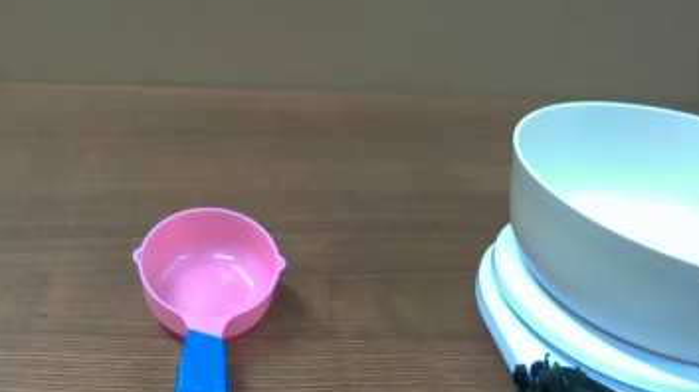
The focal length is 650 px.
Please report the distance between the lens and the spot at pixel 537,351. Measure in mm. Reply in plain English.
330 mm.
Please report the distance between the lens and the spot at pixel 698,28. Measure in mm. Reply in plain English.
674 mm.
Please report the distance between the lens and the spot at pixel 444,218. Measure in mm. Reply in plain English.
465 mm.
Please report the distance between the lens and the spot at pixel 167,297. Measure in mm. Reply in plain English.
336 mm.
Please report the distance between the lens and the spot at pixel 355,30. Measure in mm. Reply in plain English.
606 mm.
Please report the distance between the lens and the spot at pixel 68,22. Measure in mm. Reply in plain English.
547 mm.
